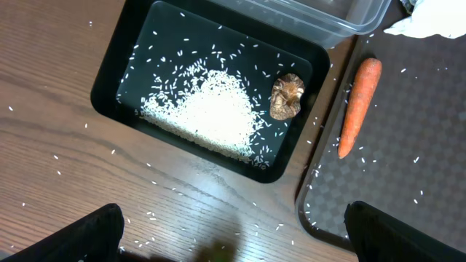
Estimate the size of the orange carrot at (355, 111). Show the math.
Actual size ~ 13.7 cm
Edges: (340, 158), (374, 58)
Size in the image = sqrt((374 - 340)**2 + (158 - 58)**2) = 106 px
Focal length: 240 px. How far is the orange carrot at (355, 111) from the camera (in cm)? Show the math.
Depth = focal length * actual size / size in the image = 240 * 13.7 / 106 = 31.0 cm
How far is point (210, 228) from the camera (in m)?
0.346
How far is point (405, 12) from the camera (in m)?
0.318
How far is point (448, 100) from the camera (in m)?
0.320
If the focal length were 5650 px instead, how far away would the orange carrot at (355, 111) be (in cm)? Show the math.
Depth = focal length * actual size / size in the image = 5650 * 13.7 / 106 = 730.2 cm
